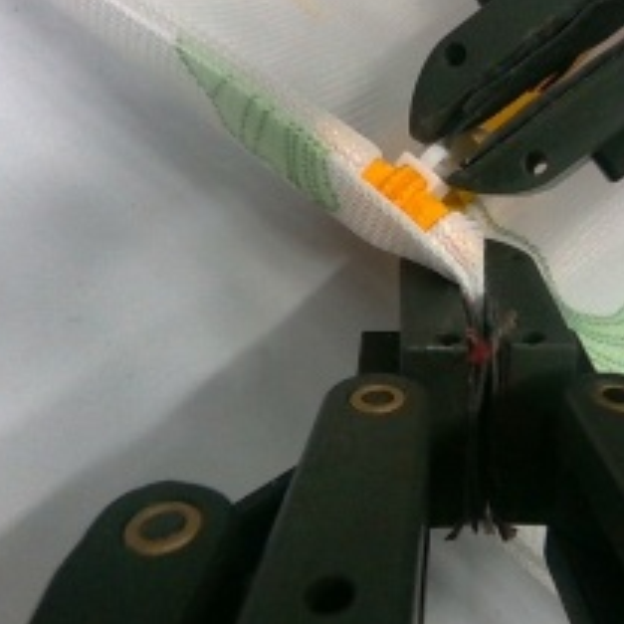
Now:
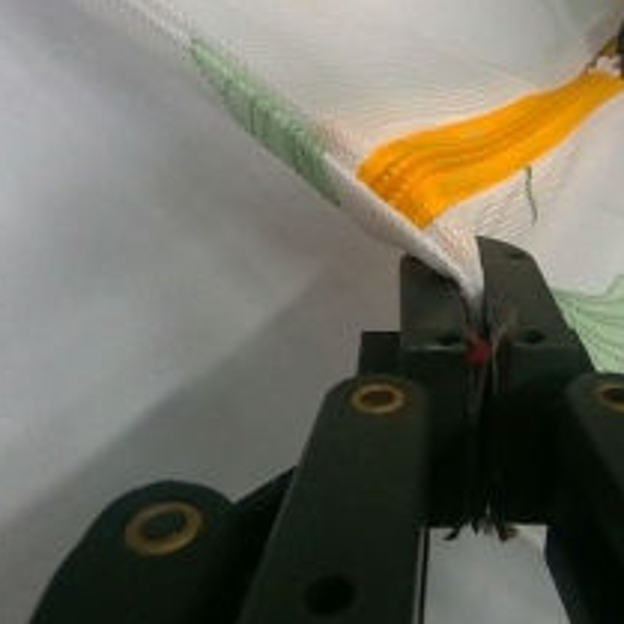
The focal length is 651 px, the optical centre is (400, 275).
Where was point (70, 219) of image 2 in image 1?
[59, 204]
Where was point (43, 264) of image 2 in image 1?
[31, 255]
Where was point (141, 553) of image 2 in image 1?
on the gripper
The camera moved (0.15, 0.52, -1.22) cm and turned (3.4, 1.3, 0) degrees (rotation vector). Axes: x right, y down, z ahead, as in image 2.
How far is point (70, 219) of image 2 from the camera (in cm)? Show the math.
Match in image 1: (59, 204)
Lens distortion: small
With the camera's turn undone = (59, 204) rotated by (-3.4, -1.3, 0) degrees = (42, 242)
Disparity in x = 42 - 70 = -28 px
Pixels from centre = 42 - 400 = -358 px
Depth = (focal length · move right - pixels from centre · move ahead) / disparity = (651 · 0.15 - (-358) · (-1.22)) / (-28) = (97.65 - 436.76) / (-28) = -339.11 / (-28) = 12.1 cm
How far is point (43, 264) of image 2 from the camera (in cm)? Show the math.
Match in image 1: (31, 255)
Lens distortion: small
With the camera's turn undone = (31, 255) rotated by (-3.4, -1.3, 0) degrees = (11, 294)
Disparity in x = 11 - 43 = -32 px
Pixels from centre = 11 - 400 = -389 px
Depth = (focal length · move right - pixels from centre · move ahead) / disparity = (651 · 0.15 - (-389) · (-1.22)) / (-32) = (97.65 - 474.58) / (-32) = -376.93 / (-32) = 11.8 cm
